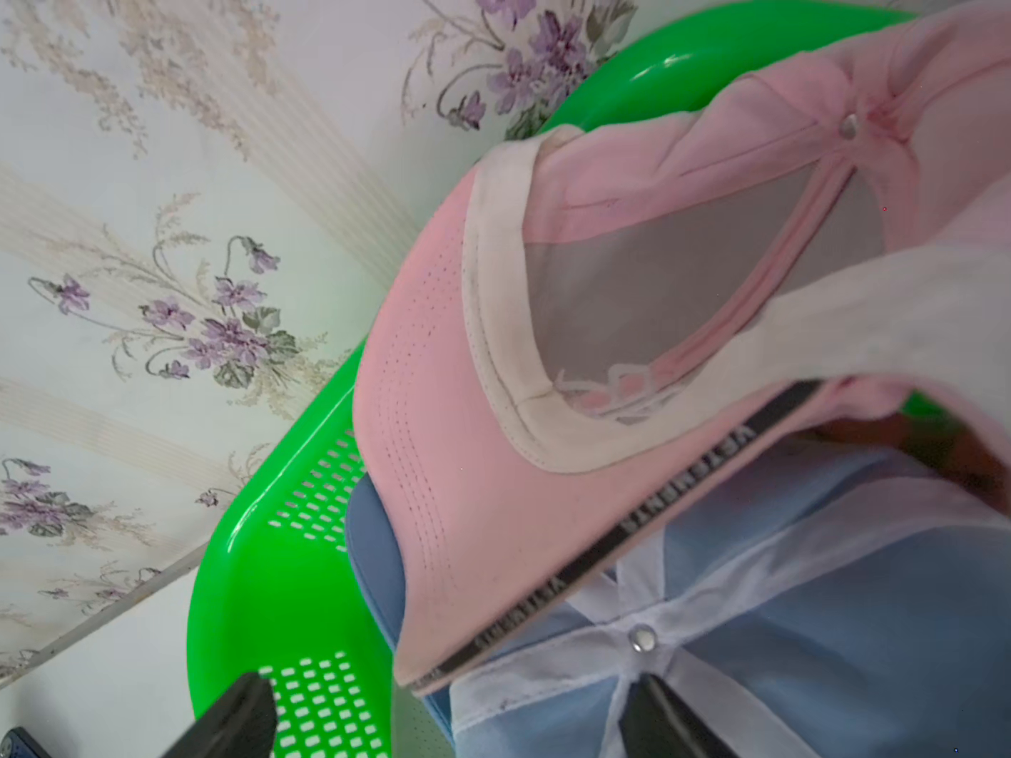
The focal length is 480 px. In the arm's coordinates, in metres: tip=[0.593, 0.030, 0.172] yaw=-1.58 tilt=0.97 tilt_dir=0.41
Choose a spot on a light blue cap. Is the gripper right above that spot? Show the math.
Light blue cap: at (825, 704)
Where the gripper would land: (537, 681)
Error right in the picture ≈ 0.066 m
Error up in the picture ≈ -0.002 m
Picture right, in the arm's axes = (cos(yaw), sin(yaw)) = (cos(-1.58), sin(-1.58)) = (-0.009, -1.000)
Picture up, in the arm's axes = (-sin(yaw), cos(yaw)) = (1.000, -0.009)
Move = error right × picture right + error up × picture up = 0.066 × (-0.009, -1.000) + (-0.002) × (1.000, -0.009) = (-0.003, -0.066) m
Target = tip + move = (0.593, 0.030) + (-0.003, -0.066) = (0.590, -0.036) m
Length of the move = √((-0.003)² + (-0.066)²) = 0.066 m
Lined up (within 0.02 m)? 0.066 ≥ 0.02, so no
